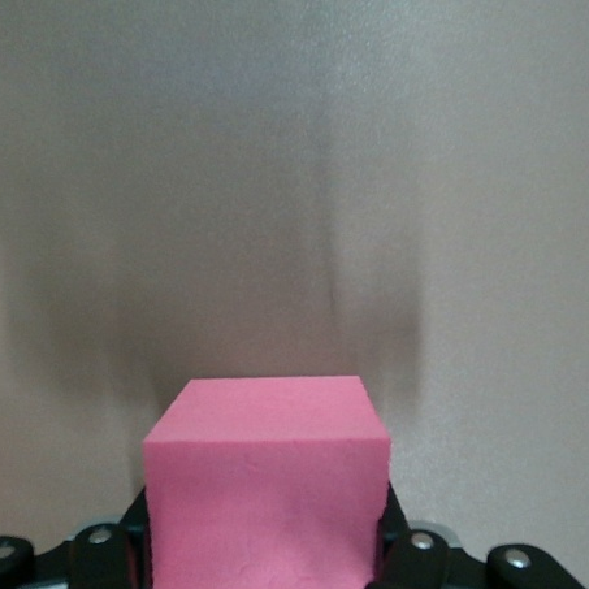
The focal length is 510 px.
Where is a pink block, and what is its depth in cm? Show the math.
Pixel: (267, 471)
Opposite edges: (148, 500), (385, 500)
Size in pixels = 385 - 148 = 237 px
Actual size ~ 5.7 cm
Depth = focal length * actual size / size in pixels = 510 * 5.7 / 237 = 12.3 cm
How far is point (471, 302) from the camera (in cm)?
17.5
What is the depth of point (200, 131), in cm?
16.8
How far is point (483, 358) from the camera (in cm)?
17.7
